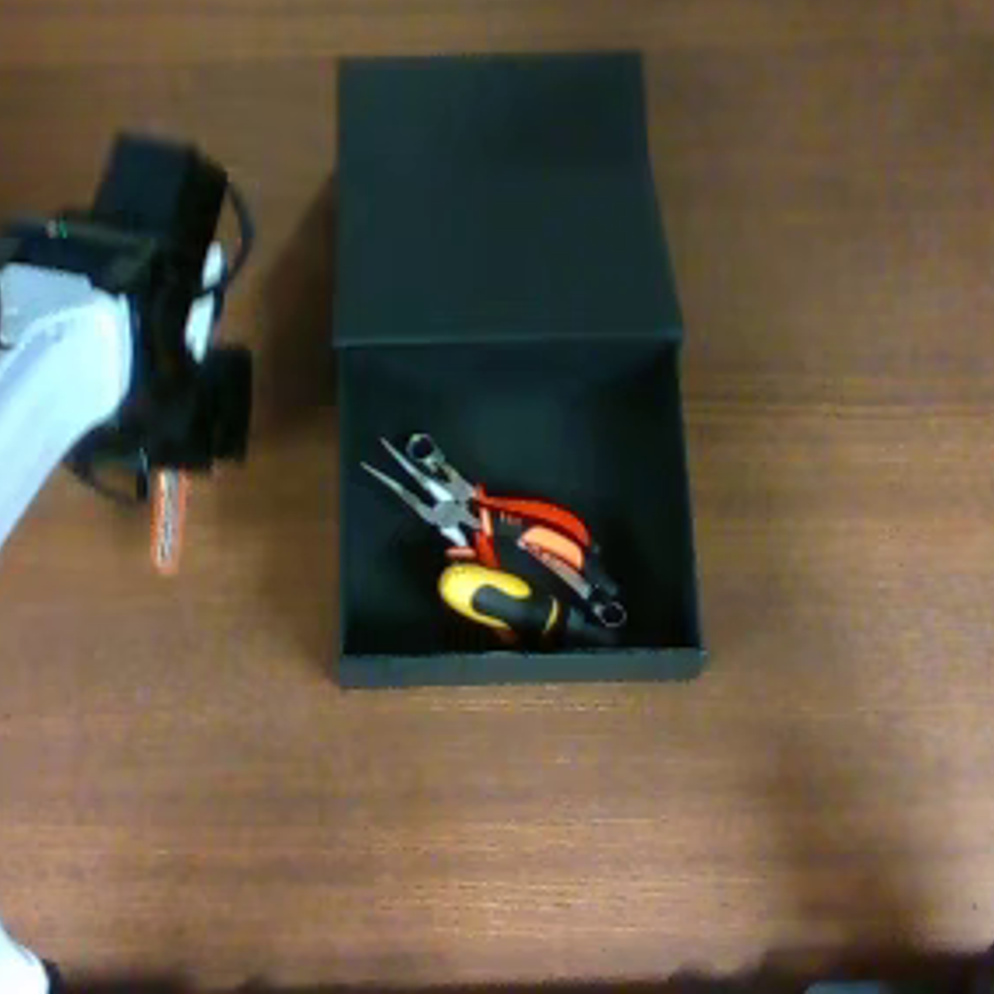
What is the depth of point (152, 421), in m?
0.761
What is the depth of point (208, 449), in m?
0.809
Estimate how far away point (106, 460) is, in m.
0.808
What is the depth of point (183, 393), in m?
0.766
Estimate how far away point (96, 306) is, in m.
0.607
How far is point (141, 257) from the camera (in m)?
0.641
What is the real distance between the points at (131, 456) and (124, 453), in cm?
0.4
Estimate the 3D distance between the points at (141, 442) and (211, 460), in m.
0.038
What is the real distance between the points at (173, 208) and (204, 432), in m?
0.137
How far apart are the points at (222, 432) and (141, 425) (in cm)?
5.7
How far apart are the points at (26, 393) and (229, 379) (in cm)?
26.4
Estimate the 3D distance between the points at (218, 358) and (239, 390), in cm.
2.0
